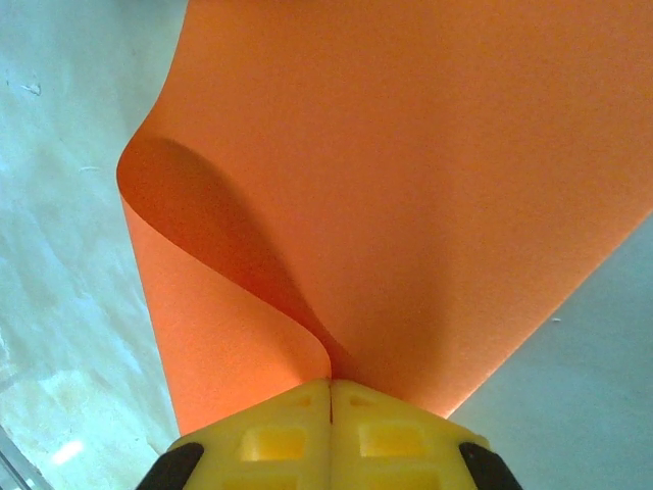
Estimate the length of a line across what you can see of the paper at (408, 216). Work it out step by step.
Real span ≈ 11.8 cm
Edges: (127, 216), (646, 216)
Apparent span = 646 − 127 = 519 px
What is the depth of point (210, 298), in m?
0.104
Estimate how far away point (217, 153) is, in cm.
9.2
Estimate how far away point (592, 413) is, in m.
0.070
